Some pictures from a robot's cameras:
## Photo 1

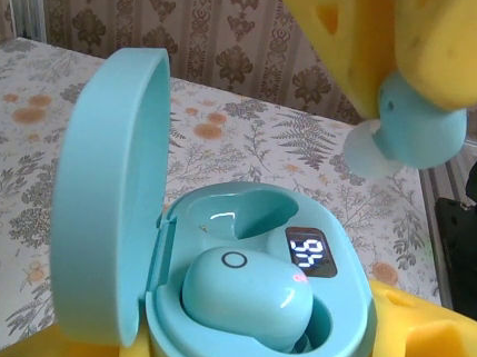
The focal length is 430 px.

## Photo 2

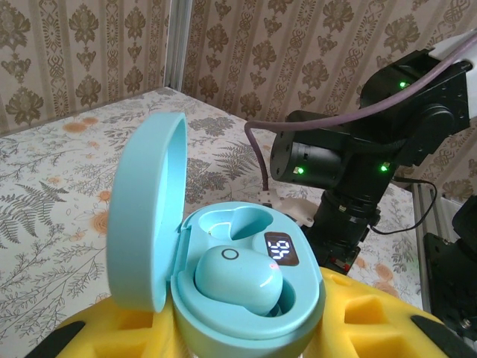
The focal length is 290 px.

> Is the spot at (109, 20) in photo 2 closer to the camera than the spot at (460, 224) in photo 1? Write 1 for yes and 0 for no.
0
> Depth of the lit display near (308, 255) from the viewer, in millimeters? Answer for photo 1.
83 mm
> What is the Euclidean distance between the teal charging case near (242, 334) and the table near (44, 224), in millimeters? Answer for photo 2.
399 mm
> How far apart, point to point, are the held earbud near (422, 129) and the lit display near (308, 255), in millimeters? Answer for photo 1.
31 mm
